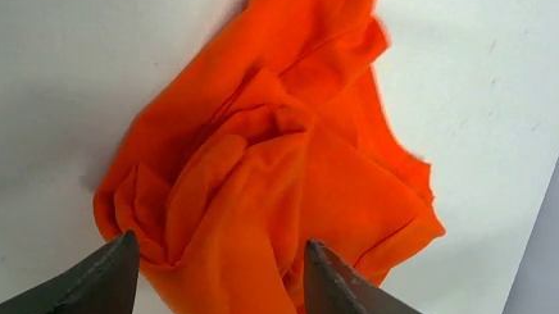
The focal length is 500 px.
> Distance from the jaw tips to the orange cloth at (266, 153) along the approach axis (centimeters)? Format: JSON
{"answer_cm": 7.6}
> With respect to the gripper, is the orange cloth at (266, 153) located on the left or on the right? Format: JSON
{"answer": "right"}
